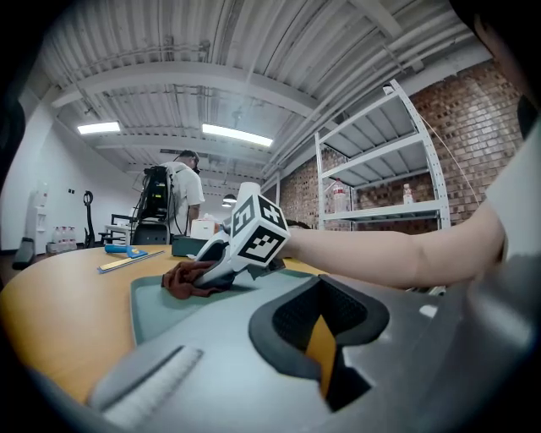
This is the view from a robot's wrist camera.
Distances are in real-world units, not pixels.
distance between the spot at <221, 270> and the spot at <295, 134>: 248.2 centimetres
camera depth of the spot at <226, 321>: 13.5 centimetres
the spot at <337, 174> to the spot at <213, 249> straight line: 125.4 centimetres
